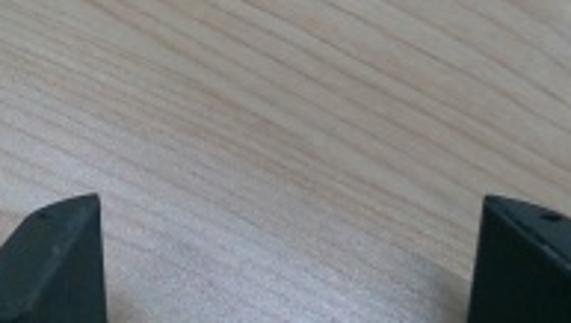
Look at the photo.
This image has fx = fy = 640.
**Give the depth of the spot at (460,125) relative to the camera.**
Estimated at 13.2 centimeters.

**If I drew a straight line from the spot at (335,149) to the spot at (39,291), how long would it be?**
My estimate is 7.5 centimeters.

**Is the spot at (421,288) less than 30 centimeters out from the lens?**
yes

